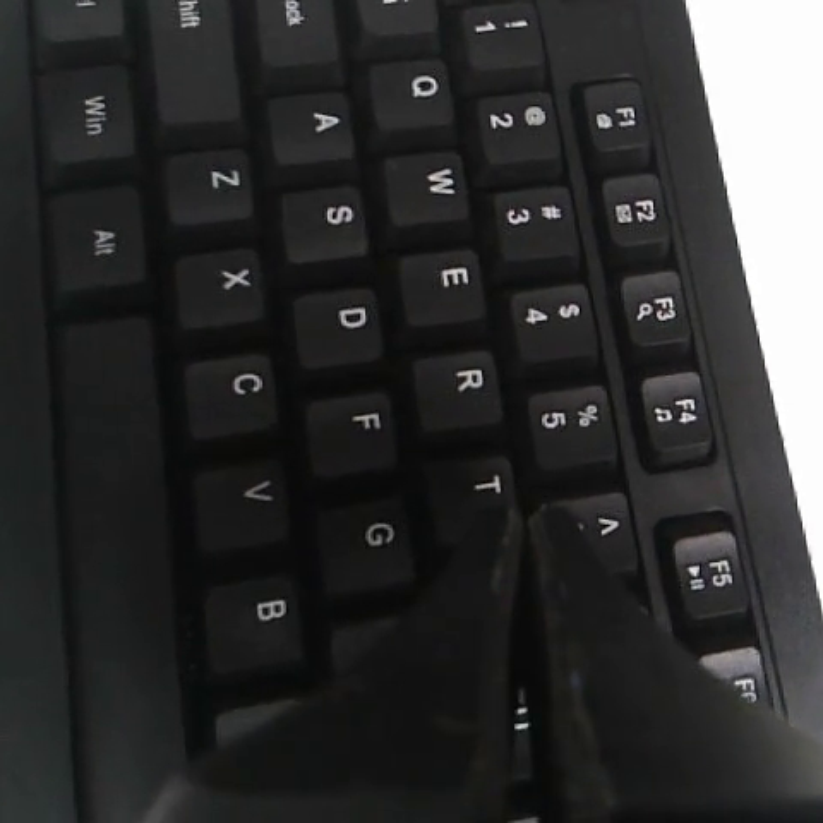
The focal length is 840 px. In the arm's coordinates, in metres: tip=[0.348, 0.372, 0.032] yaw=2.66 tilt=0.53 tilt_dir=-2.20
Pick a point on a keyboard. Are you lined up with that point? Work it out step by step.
Keyboard: pixel (336, 278)
Going straight down, the gripper lands at: (506, 599)
Error right in the image ~ -0.031 m
Error up in the image ~ 0.056 m
Image right, in the arm's axes = (cos(yaw), sin(yaw)) = (cos(2.66), sin(2.66)) = (-0.886, 0.463)
Image up, in the arm's axes = (-sin(yaw), cos(yaw)) = (-0.463, -0.886)
Move = error right * image right + error up * image up = -0.031 * (-0.886, 0.463) + 0.056 * (-0.463, -0.886) = (0.002, -0.064) m
New position = tip + move = (0.348, 0.372) + (0.002, -0.064) = (0.350, 0.308) m
Length of the move = sqrt(0.002**2 + (-0.064)**2) = 0.064 m
Lined up (within 0.02 m)? 0.064 >= 0.02, so no
